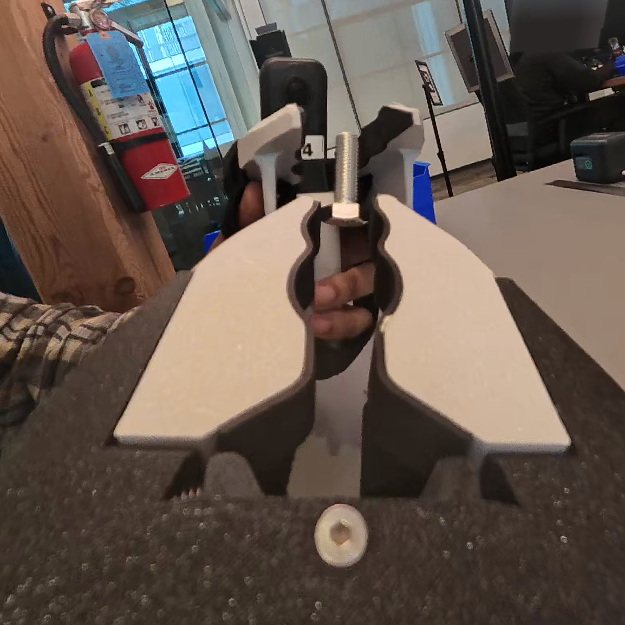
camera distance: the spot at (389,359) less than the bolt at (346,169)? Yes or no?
Yes.

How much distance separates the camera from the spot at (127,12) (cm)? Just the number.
382.7

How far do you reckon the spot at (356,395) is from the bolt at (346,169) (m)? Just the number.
0.200

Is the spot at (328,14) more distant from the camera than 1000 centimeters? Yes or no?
No.

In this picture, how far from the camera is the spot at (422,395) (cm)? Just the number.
7.2

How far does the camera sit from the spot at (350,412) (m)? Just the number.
0.296

